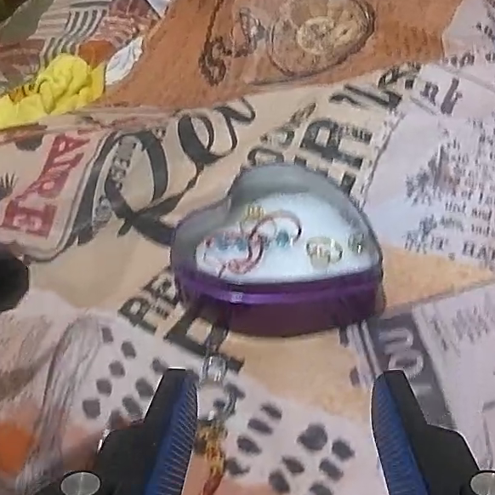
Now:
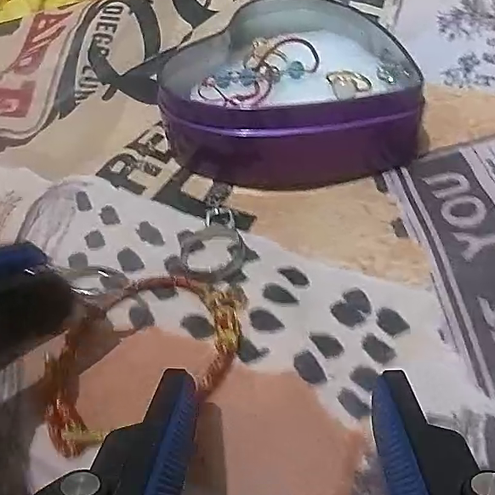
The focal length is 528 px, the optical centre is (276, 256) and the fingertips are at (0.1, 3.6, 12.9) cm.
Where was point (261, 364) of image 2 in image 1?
[243, 478]
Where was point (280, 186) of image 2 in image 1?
[264, 334]
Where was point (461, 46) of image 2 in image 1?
[422, 210]
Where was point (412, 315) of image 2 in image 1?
[359, 445]
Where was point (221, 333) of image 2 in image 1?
[211, 460]
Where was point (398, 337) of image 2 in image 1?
[346, 461]
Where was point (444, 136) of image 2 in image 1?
[398, 296]
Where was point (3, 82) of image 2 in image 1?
[28, 201]
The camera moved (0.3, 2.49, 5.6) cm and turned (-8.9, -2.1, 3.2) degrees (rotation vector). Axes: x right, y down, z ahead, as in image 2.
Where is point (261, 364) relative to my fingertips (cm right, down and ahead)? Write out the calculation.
In image 1: (243, 478)
Lens distortion: too large to triangulate
Estimated depth ≈ 14.6 cm
Right of the camera = (x - centre x) · depth / focal length = (261 - 276) · 14.6 / 528 = -0.4 cm
Down from the camera = (y - centre y) · depth / focal length = (364 - 256) · 14.6 / 528 = 3.0 cm
Offset = (right, down, depth) - fingertips = (-0.4, 3.0, 14.6) - (0.1, 3.6, 12.9) = (-0.5, -0.6, 1.7) cm
Is that point where the fingertips would close? no
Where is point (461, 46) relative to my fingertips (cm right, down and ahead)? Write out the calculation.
In image 1: (422, 210)
Lens distortion: too large to triangulate
Estimated depth ≈ 23.4 cm
Right of the camera ≈ 9.1 cm
Down from the camera ≈ -10.4 cm
Offset = (right, down, depth) - fingertips = (9.1, -10.4, 23.4) - (0.1, 3.6, 12.9) = (9.0, -14.0, 10.5) cm
Is that point where the fingertips would close? no
